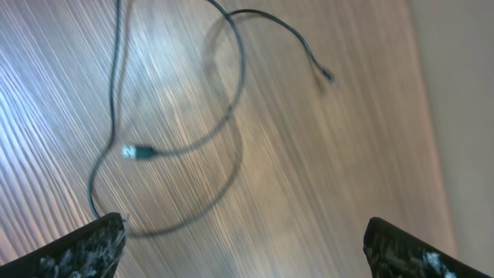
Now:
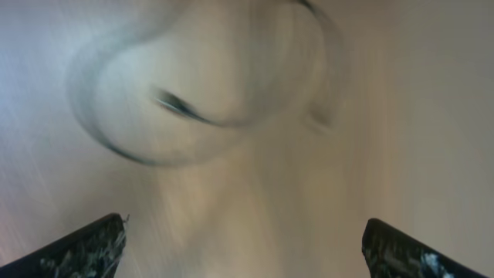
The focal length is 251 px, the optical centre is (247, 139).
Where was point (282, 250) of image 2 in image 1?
[297, 187]
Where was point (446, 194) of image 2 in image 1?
[472, 112]
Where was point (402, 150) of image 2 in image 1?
[418, 77]
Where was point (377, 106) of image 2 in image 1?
[378, 36]
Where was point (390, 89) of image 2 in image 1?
[391, 14]
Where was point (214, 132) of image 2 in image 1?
[209, 83]
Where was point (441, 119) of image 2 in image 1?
[453, 31]
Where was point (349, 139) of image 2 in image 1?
[350, 73]
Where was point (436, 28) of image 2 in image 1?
out of view
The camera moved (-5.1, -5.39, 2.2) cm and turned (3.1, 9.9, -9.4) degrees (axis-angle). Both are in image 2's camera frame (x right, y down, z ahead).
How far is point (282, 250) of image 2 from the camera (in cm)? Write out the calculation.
In image 1: (297, 187)
Lens distortion: small
Corrected for the turn = (297, 187) rotated by (-3.1, -9.9, 9.4) degrees = (244, 204)
Parallax in y = 204 - 250 = -46 px
Pixels from centre = 204 - 139 = 65 px
Depth = (focal length * move down - pixels from centre * move ahead) / parallax = (251 * (-5.39) - 65 * 2.2) / (-46) = (-1352.89 - 143) / (-46) = -1495.89 / (-46) = 32.5 cm
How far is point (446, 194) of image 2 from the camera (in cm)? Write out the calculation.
In image 1: (472, 112)
Lens distortion: small
Corrected for the turn = (472, 112) rotated by (-3.1, -9.9, 9.4) degrees = (404, 157)
Parallax in x = 404 - 446 = -42 px
Pixels from centre = 404 - 247 = 157 px
Depth = (focal length * move right - pixels from centre * move ahead) / parallax = (251 * (-5.1) - 157 * 2.2) / (-42) = (-1280.1 - 345.4) / (-42) = -1625.5 / (-42) = 38.7 cm
